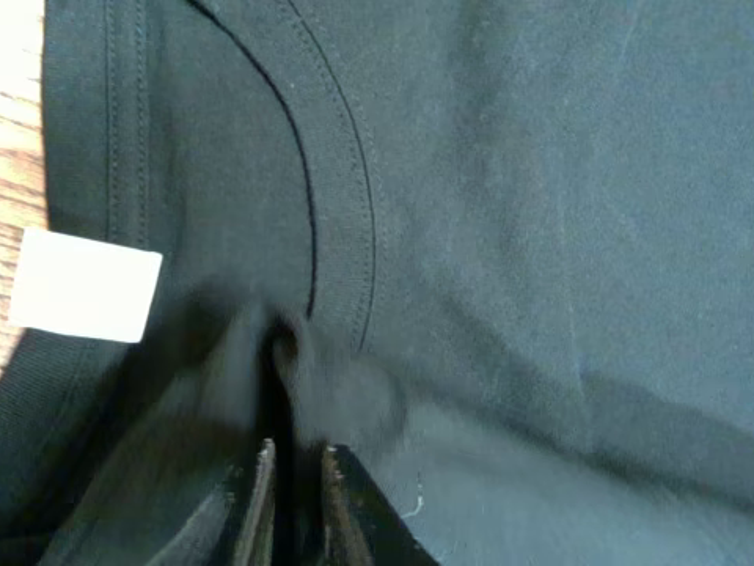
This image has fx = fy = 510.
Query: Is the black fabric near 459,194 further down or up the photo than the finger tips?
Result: In the photo, the black fabric near 459,194 appears further up.
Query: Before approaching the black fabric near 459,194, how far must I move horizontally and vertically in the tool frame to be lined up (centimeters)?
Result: Shift 5.3 centimeters right and 2.5 centimeters up.
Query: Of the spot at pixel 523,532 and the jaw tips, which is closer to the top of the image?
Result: The jaw tips are nearer the top of the image than the spot at pixel 523,532.
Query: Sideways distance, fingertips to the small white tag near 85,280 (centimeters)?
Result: It comes to 6.0 centimeters left.
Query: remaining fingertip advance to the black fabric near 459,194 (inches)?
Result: 3.7 inches ahead.
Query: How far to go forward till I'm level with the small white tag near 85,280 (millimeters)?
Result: The small white tag near 85,280 is 57 millimeters ahead.
